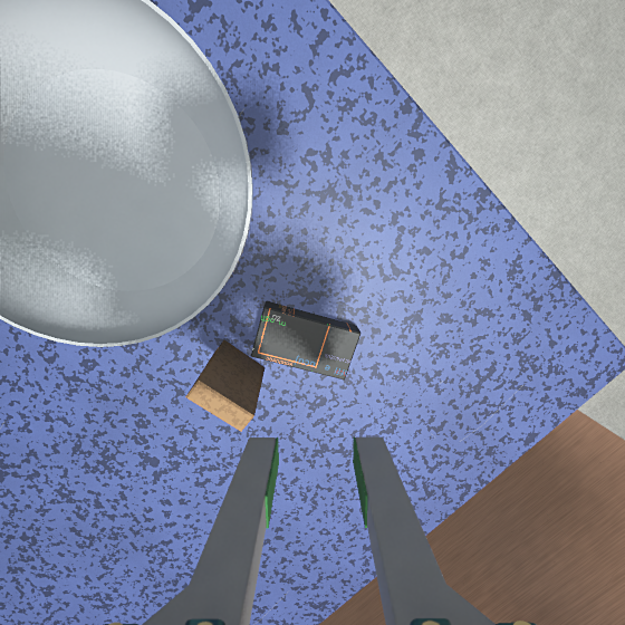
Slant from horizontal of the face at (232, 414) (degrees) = 0 degrees
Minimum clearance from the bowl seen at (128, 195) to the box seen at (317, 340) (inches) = 1 inch
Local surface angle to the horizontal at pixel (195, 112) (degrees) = 34 degrees
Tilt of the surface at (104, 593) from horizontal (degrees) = 0 degrees
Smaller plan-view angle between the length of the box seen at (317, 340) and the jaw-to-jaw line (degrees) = 17 degrees
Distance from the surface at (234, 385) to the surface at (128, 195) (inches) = 4 inches
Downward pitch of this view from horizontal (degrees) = 74 degrees
